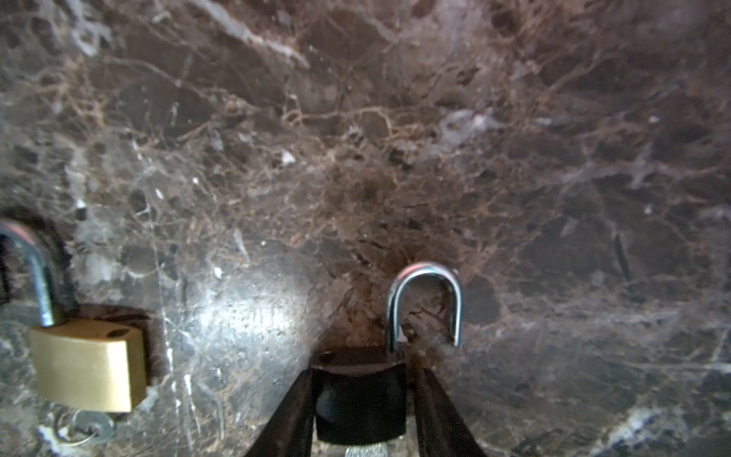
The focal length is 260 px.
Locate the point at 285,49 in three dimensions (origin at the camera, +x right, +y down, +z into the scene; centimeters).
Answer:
(-2.3, -5.2, 7.6)

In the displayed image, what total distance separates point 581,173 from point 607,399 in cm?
8.1

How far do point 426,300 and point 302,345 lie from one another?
0.05 m

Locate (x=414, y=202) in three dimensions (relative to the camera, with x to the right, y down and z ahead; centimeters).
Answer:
(1.7, -1.1, 8.4)

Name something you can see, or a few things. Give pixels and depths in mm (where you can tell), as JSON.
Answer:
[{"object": "black padlock", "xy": [358, 399], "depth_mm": 82}, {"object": "key", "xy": [364, 450]}]

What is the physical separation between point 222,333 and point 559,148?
129mm

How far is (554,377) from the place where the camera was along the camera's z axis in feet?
0.31

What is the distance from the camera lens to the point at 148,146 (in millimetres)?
82

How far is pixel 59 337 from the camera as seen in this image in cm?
8.7

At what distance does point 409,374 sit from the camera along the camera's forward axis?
95 millimetres

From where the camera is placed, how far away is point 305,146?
0.267ft

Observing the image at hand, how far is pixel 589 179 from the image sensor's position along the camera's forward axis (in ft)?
0.27

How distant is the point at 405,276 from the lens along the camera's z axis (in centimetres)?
8.7

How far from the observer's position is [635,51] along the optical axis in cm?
7.4

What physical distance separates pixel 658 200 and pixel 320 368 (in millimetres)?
121
